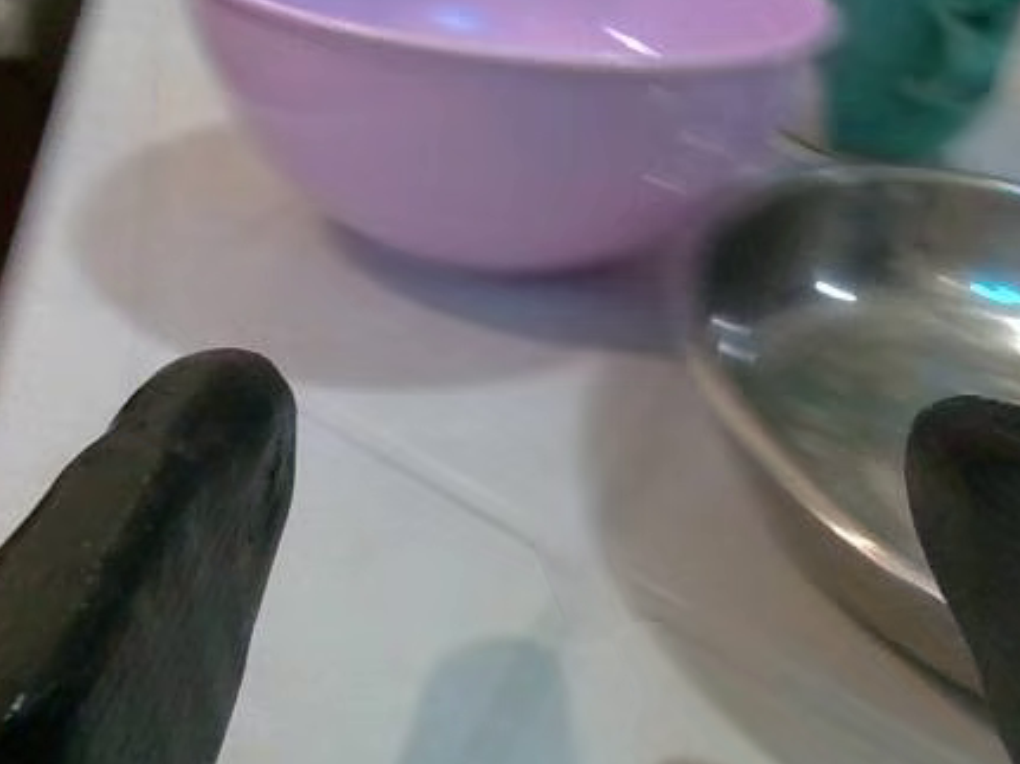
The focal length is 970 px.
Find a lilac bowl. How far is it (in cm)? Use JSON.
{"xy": [500, 86], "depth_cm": 15.9}
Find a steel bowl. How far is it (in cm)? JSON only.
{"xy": [862, 296], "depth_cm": 21.7}
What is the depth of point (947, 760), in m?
0.134
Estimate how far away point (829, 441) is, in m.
0.184
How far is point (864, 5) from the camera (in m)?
0.275
